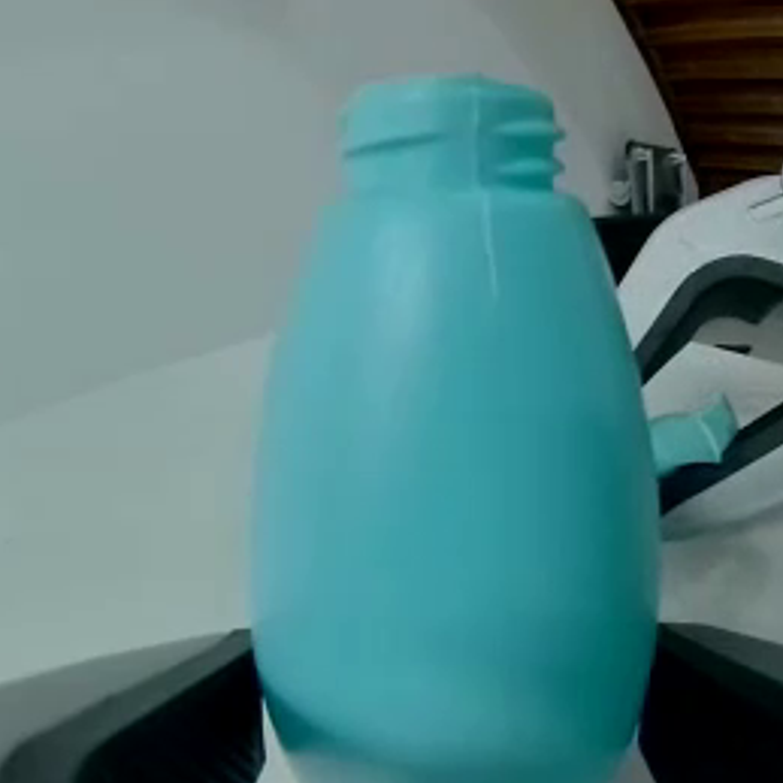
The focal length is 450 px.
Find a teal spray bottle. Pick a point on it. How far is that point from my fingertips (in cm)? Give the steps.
Where the fingertips would meet: at (490, 622), depth ≈ 11.0 cm
Teal spray bottle: at (458, 470), depth ≈ 5.4 cm
Forward = object depth − fingertip depth = 5.4 − 11.0 = -5.6 cm
Right of the fingertips ≈ -0.8 cm
Down from the fingertips ≈ -4.7 cm
Total distance = √(forward² + right² + down²) = √((-5.6)² + (-0.8)² + (-4.7)²) = 7.4 cm
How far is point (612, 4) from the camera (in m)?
1.682
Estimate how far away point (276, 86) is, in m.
0.927
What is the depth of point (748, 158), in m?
2.361
